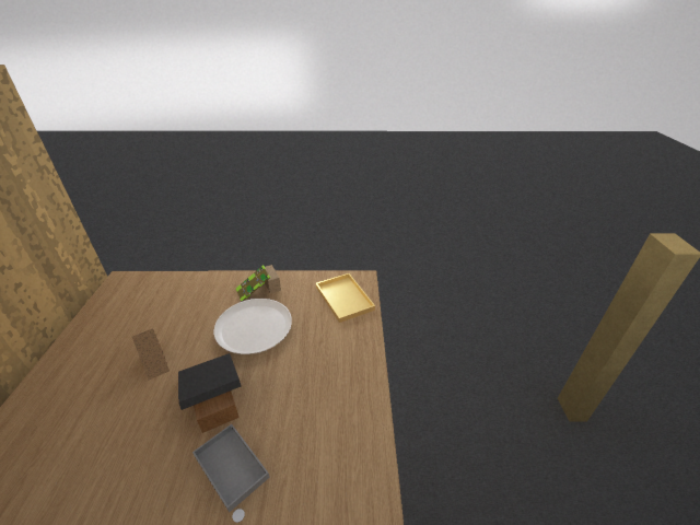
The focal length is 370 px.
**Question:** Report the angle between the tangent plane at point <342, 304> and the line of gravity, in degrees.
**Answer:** 90

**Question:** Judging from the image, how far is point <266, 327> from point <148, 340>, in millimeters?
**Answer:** 265

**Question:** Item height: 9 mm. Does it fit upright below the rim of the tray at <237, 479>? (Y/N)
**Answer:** Y.

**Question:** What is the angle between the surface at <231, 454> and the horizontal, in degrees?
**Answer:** 0

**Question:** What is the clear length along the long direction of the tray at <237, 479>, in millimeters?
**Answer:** 121

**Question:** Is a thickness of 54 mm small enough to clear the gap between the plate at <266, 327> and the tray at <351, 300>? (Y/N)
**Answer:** Y.

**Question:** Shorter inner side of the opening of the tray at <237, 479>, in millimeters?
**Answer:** 74

